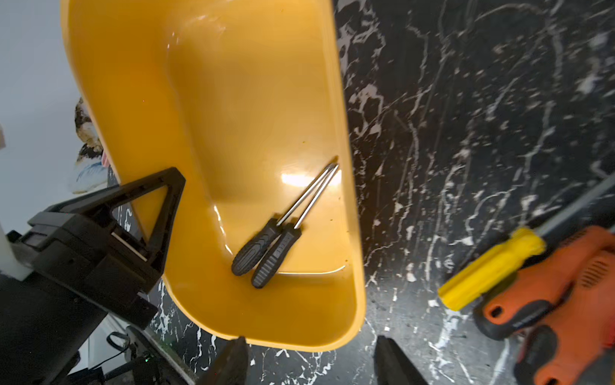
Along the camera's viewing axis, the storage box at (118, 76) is 18.3 centimetres out.
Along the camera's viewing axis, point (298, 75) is 20.3 centimetres out.
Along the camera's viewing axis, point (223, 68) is 21.4 centimetres out.
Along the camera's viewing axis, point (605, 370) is 13.9 centimetres out.
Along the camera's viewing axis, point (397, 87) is 20.7 centimetres out.
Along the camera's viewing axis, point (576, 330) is 12.3 centimetres out.
